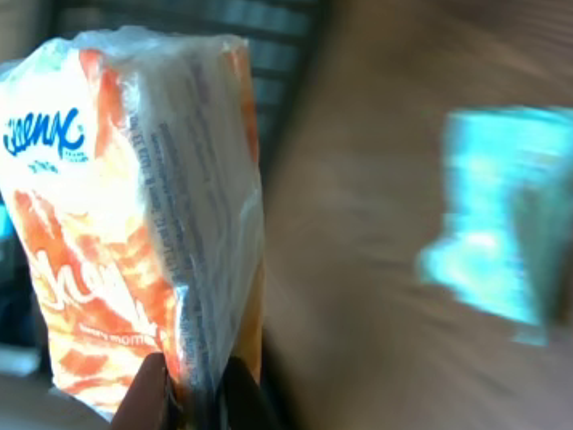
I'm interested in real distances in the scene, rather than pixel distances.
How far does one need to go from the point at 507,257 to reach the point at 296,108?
29.2cm

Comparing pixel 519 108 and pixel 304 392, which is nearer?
pixel 519 108

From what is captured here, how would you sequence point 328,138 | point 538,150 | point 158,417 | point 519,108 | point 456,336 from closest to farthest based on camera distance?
1. point 158,417
2. point 538,150
3. point 519,108
4. point 456,336
5. point 328,138

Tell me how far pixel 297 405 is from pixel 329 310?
4.00 inches

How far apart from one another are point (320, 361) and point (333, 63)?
263 mm

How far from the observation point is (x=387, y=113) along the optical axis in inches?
16.01

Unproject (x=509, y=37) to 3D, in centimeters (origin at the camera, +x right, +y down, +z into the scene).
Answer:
(12.8, -10.4, 32.0)

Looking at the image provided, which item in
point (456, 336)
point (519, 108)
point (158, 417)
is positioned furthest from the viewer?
point (456, 336)

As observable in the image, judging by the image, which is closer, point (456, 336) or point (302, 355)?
point (456, 336)

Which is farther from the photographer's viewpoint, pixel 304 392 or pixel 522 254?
pixel 304 392

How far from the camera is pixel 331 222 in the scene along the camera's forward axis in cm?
46.3

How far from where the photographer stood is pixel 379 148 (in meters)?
0.41

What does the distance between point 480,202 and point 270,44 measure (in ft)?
0.87

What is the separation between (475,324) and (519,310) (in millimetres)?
48

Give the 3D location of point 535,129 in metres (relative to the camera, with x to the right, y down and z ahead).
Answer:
(0.120, -0.042, 0.272)

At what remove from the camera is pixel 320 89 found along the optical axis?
1.608 feet

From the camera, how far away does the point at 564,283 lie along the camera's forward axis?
28.6 cm

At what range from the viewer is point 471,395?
0.33m

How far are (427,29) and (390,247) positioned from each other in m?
0.16

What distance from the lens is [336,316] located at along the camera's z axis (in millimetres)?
448

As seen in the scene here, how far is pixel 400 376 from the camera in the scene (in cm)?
38.0

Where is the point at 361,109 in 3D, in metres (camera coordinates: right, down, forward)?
(0.060, -0.086, 0.434)

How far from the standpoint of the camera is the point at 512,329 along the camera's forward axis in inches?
12.16
